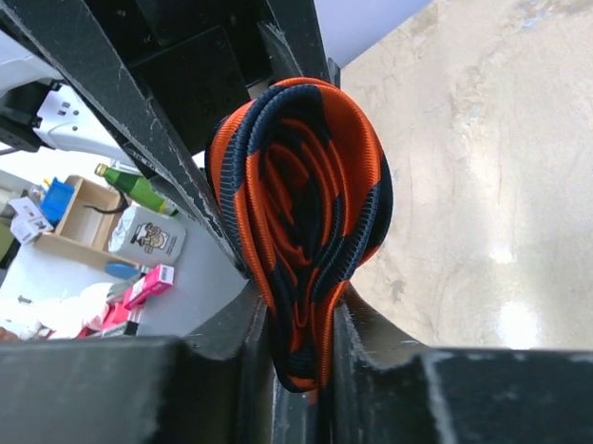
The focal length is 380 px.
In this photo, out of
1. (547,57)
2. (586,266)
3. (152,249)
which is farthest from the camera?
(152,249)

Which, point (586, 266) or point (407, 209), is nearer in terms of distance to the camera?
point (586, 266)

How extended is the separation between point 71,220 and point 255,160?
2266 millimetres

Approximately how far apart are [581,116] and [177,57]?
32.1cm

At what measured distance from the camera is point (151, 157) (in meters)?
0.125

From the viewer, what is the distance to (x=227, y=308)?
3.79 inches

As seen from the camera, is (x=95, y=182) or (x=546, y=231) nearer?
(x=546, y=231)

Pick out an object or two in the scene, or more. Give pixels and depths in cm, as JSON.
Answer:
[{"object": "green bottle", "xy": [138, 187], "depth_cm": 80.2}, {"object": "wooden shelf box", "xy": [75, 217], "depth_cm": 203.6}]

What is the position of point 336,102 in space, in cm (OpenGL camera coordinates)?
(1.1, 3.1, -9.7)

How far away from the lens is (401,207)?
40.3 cm

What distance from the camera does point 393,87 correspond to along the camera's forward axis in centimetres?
49.7

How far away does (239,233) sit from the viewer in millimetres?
97

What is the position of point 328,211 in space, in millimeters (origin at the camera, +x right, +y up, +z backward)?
(9, 3, -105)

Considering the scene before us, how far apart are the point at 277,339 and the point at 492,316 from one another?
0.248 m

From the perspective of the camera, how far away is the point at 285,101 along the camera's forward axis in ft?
0.302

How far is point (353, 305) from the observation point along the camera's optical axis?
10.0 centimetres

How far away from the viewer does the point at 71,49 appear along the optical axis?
114mm
